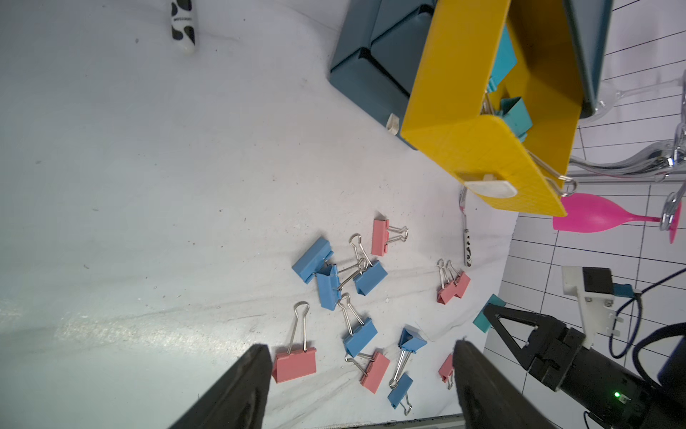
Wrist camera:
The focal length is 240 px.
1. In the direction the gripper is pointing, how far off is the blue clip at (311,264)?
17.5 centimeters
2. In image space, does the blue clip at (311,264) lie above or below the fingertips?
Above
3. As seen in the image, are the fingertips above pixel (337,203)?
No
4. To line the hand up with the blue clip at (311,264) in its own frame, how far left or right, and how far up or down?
Left 5.3 centimeters, down 9.4 centimeters
